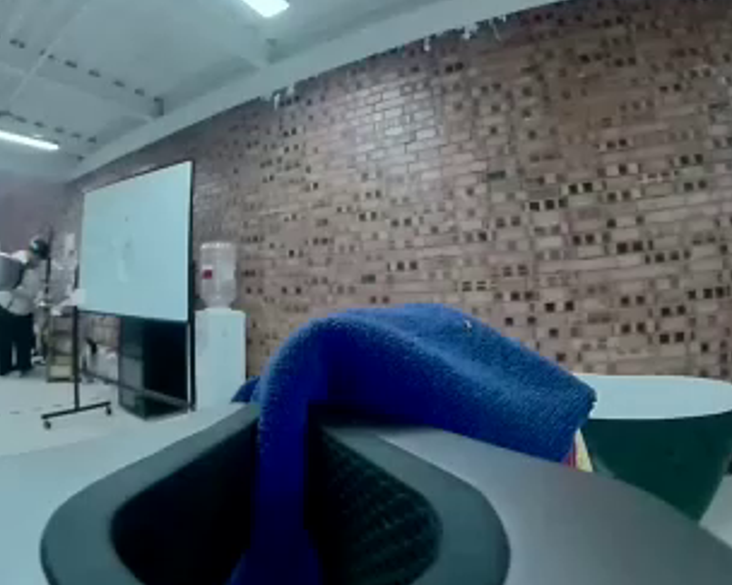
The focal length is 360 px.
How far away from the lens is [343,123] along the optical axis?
2443 millimetres

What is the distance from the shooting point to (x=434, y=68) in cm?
216.3

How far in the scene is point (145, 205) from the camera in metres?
2.095

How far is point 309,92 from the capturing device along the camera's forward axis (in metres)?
2.558

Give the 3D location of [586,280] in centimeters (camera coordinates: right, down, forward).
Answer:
(117.2, -3.4, 189.3)

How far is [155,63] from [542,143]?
3.479m

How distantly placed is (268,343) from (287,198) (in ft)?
3.649

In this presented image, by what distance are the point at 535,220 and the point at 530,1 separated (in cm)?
142.0

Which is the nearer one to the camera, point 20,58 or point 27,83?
point 20,58

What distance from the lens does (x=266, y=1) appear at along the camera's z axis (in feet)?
5.463

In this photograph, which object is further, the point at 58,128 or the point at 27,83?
the point at 58,128

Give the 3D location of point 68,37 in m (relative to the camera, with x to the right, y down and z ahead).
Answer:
(-2.559, -2.226, 2.042)

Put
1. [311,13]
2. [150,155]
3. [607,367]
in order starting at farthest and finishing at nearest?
1. [150,155]
2. [311,13]
3. [607,367]

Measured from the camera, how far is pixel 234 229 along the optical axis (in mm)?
2871

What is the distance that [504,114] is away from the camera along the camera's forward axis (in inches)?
79.13

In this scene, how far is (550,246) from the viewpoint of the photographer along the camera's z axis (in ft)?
6.420

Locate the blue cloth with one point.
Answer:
(384,398)

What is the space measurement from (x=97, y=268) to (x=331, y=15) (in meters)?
2.788
